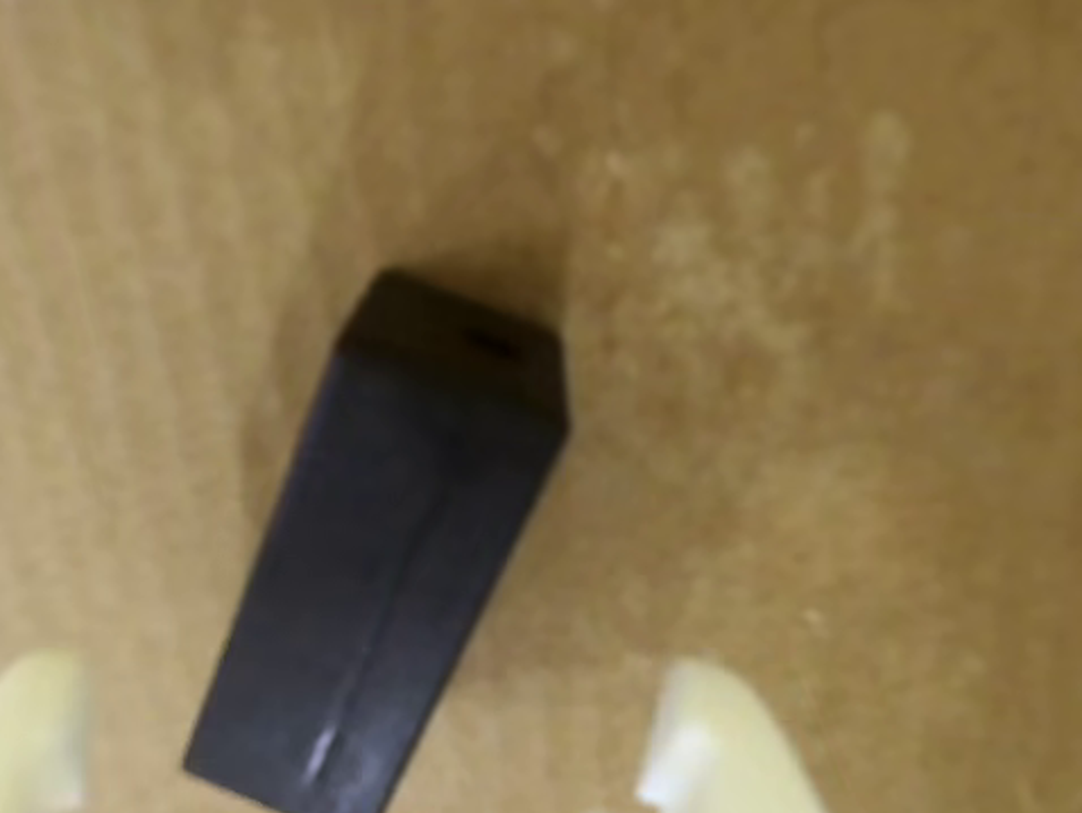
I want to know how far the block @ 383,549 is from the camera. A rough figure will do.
12cm.
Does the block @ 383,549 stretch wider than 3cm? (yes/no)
No.
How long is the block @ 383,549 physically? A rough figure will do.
4cm.
